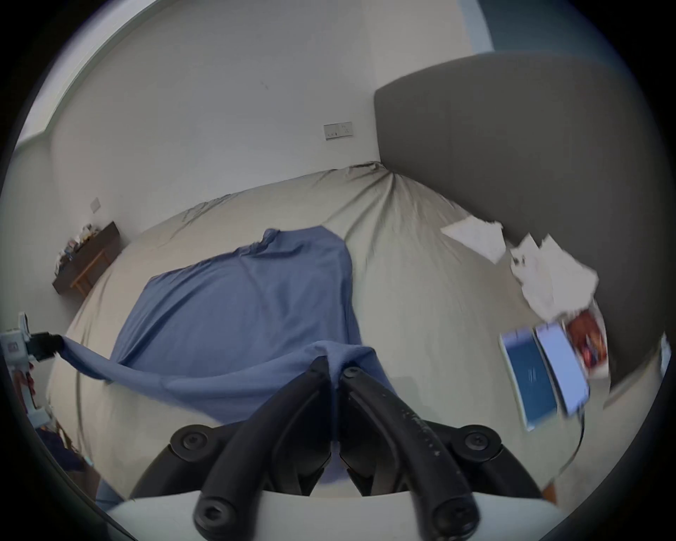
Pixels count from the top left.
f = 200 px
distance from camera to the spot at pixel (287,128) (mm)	979
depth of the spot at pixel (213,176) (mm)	1049
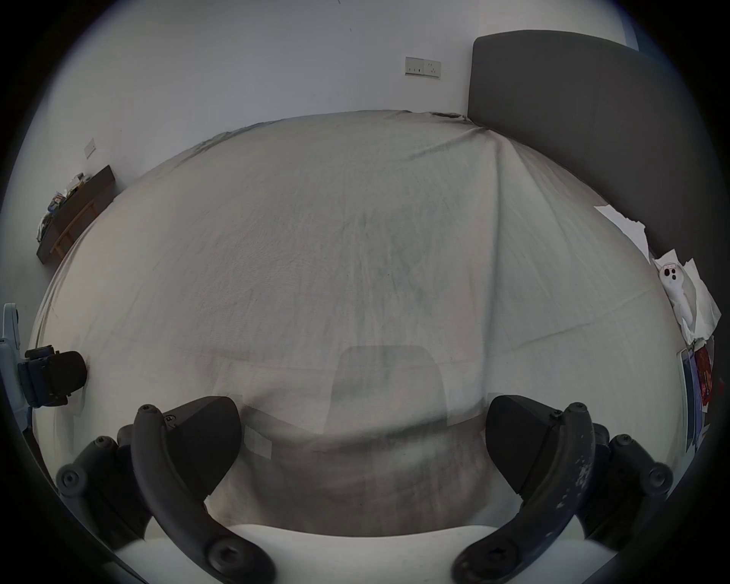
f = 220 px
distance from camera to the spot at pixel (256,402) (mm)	82
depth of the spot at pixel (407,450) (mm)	67
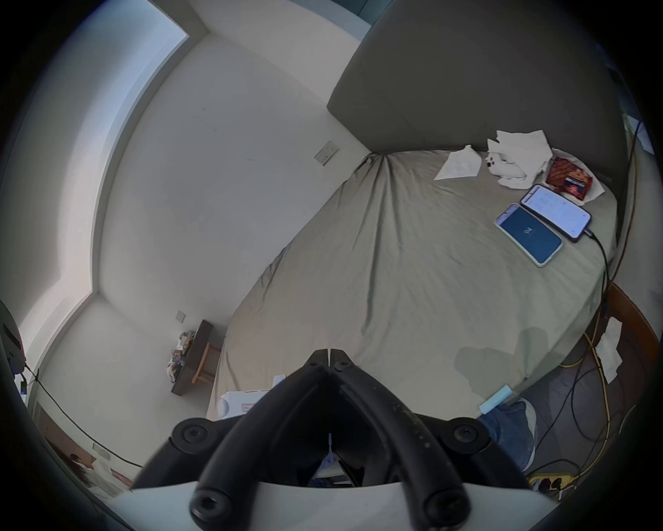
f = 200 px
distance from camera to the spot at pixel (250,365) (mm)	813
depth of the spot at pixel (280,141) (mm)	1196
